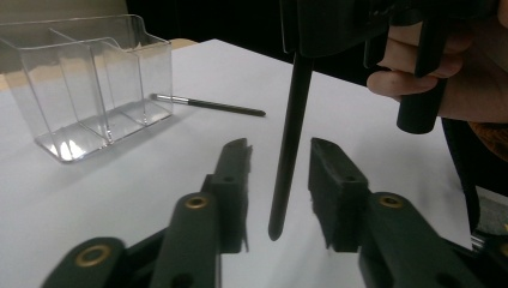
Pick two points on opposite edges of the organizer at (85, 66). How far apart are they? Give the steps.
True size: about 12.5 cm
Edges: (82, 18), (92, 152)
Size in pixels = sqrt((92 - 82)^2 + (152 - 18)^2) = 134 px
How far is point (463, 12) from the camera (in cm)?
9.4
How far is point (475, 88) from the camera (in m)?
0.18
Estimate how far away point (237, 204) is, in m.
0.07
